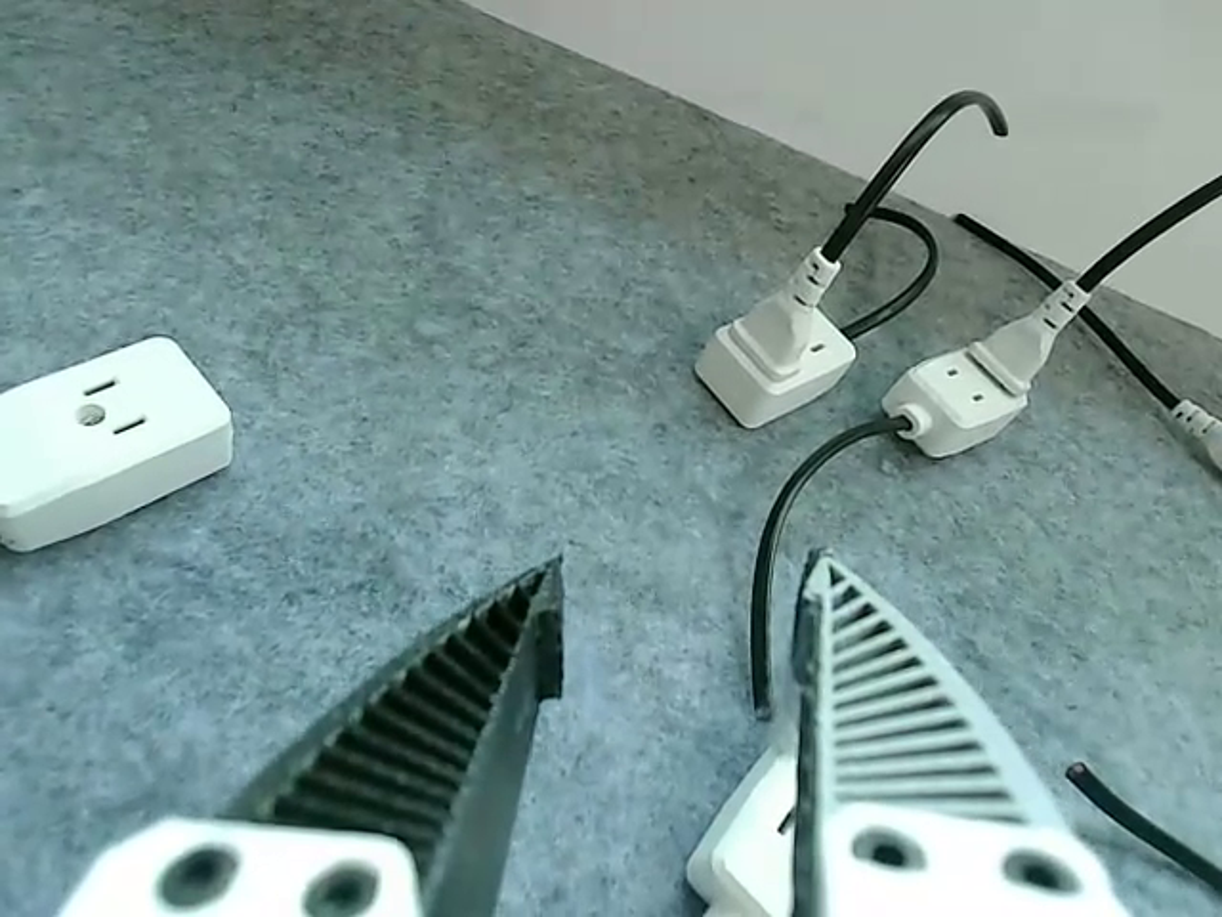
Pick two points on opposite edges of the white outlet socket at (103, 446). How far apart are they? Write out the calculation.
Real span ≈ 3.4 cm
Endpoints: (75, 366), (128, 513)
Span in the image = √((128 − 75)² + (513 − 366)²) = 156 px
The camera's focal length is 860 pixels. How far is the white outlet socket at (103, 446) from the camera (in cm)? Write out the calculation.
Distance from the camera = focal length × real span ÷ span in the image = 860 × 3.4 ÷ 156 = 18.7 cm
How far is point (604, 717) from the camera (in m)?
0.199
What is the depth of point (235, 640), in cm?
18.4
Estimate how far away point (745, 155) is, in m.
0.384
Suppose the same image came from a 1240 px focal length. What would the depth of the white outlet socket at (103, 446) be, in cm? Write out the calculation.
Distance from the camera = focal length × real span ÷ span in the image = 1240 × 3.4 ÷ 156 = 27.0 cm
